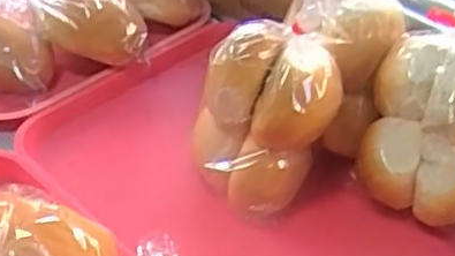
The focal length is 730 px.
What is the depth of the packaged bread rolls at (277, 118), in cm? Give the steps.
Endpoints: (315, 36), (231, 205)
Physical size: about 15.6 cm
Size in the image = sqrt((315 - 231)^2 + (205 - 36)^2) = 189 px
Depth = focal length * physical size / size in the image = 730 * 15.6 / 189 = 60.3 cm
